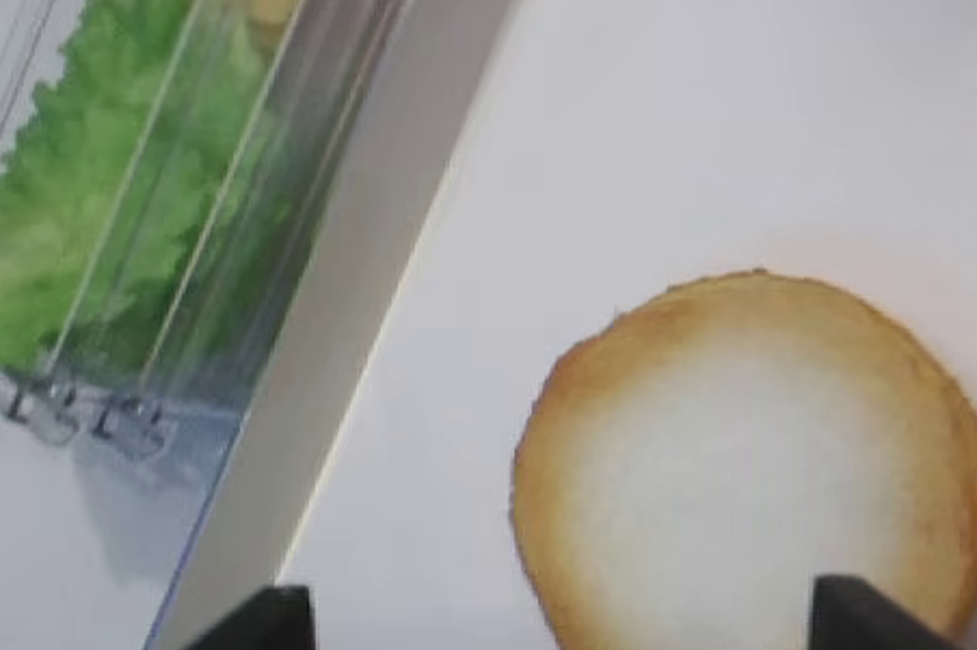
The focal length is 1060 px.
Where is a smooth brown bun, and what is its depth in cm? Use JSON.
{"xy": [753, 437], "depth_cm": 18.9}
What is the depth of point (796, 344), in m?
0.189
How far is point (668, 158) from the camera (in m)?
0.233
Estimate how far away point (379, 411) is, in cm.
25.9
